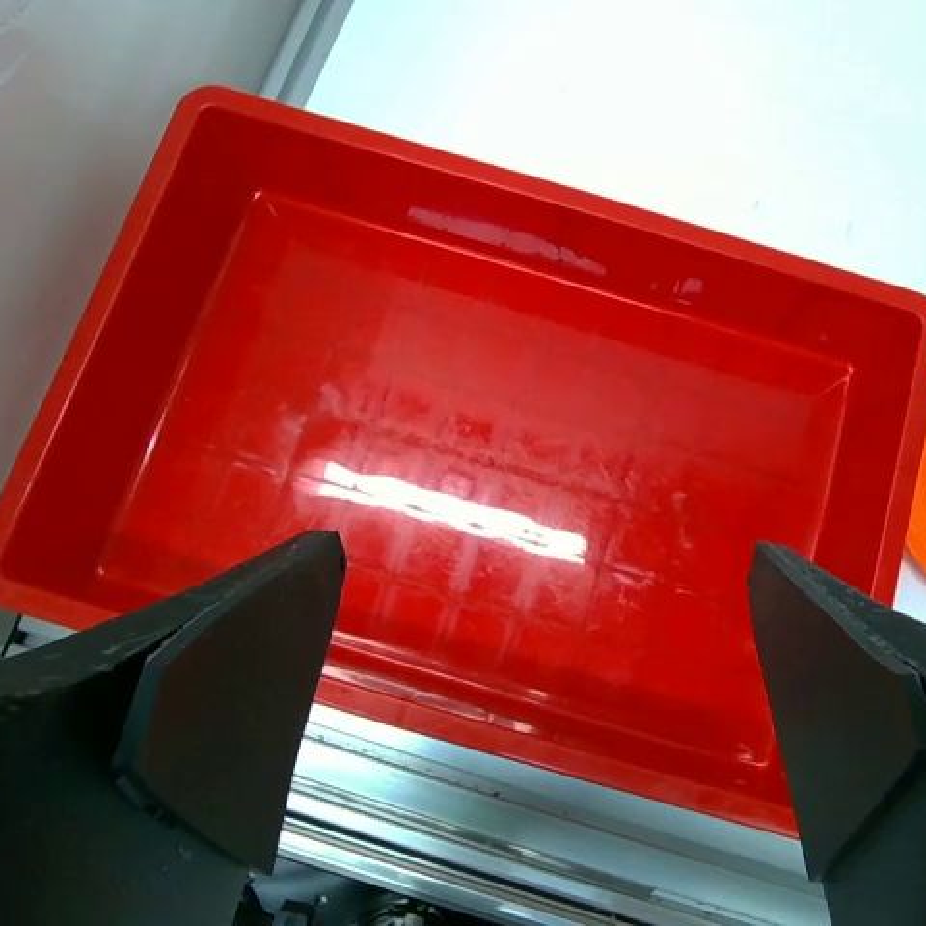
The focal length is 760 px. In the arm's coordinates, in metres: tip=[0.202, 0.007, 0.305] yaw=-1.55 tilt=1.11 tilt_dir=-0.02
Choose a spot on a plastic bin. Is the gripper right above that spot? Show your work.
Plastic bin: pixel (535, 427)
Going straight down, the gripper lands at: (520, 611)
Error right in the picture ≈ 0.006 m
Error up in the picture ≈ 0.107 m
Picture right, in the arm's axes = (cos(yaw), sin(yaw)) = (cos(-1.55), sin(-1.55)) = (0.021, -1.000)
Picture up, in the arm's axes = (-sin(yaw), cos(yaw)) = (1.000, 0.021)
Move = error right × picture right + error up × picture up = 0.006 × (0.021, -1.000) + 0.107 × (1.000, 0.021) = (0.107, -0.004) m
Goal = tip + move = (0.202, 0.007) + (0.107, -0.004) = (0.309, 0.003) m
Length of the move = √(0.107² + (-0.004)²) = 0.107 m
Lined up (within 0.02 m)? 0.107 ≥ 0.02, so no
